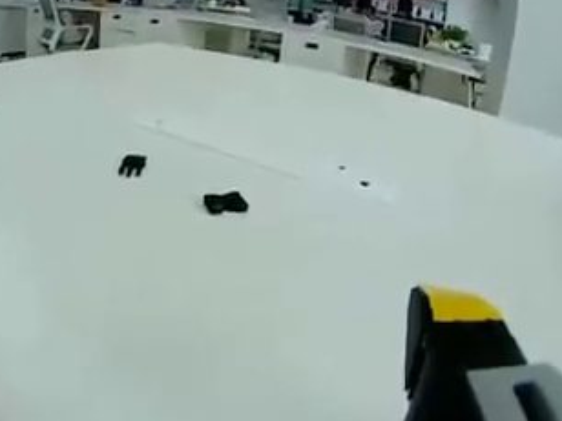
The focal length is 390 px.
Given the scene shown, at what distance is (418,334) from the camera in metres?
0.10

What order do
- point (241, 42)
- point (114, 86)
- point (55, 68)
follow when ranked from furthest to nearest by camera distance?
point (241, 42) → point (55, 68) → point (114, 86)

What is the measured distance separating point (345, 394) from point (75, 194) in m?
0.22

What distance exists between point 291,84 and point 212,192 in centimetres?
45.3

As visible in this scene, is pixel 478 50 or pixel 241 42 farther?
pixel 478 50

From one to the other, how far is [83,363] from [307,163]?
0.902ft

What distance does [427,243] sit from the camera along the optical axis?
0.27 metres

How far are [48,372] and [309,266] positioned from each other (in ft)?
0.50

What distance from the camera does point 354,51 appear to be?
7.044ft

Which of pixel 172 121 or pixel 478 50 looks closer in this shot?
pixel 172 121

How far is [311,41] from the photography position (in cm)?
200.9

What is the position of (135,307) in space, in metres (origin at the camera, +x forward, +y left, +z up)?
(0.176, 0.068, -0.050)

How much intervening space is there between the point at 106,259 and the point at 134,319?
0.05 meters

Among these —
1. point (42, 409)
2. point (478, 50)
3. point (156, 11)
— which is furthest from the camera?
point (478, 50)

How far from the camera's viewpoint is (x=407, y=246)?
0.873ft

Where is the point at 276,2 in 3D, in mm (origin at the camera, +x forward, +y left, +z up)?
(4317, -34, 2569)

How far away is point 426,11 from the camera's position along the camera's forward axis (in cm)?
504.2

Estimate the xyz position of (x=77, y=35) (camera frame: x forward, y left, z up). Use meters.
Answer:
(2.592, 1.649, 1.419)

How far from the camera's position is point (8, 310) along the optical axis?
0.15 meters

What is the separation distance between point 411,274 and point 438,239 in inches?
2.28

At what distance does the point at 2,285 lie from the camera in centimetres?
15.8

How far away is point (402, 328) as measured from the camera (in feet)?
0.64
